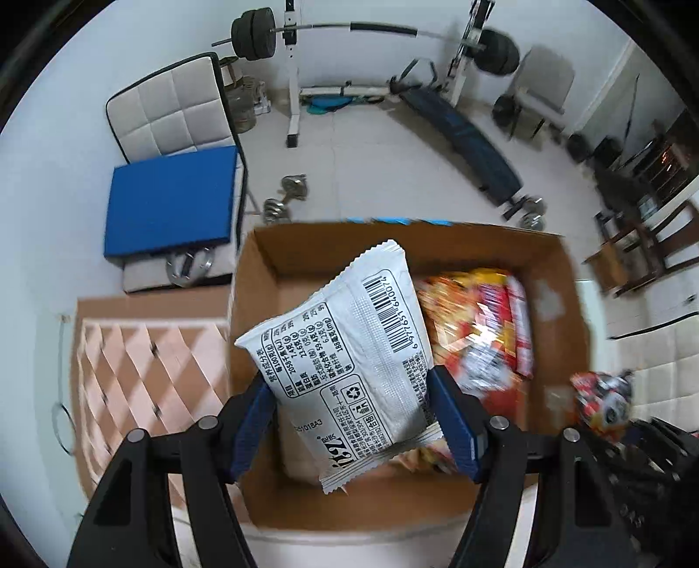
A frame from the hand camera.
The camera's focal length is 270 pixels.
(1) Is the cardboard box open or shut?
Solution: Open
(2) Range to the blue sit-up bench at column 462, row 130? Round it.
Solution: 120 cm
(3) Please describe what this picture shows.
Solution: A black and blue gripper holds a white printed packet above a cardboard box containing colourful packages, in a room with chairs and weightlifting equipment in the background.
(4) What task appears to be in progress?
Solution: A gripper is holding a white packet over a box, apparently picking it up or putting it in.
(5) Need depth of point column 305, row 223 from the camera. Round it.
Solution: 21 cm
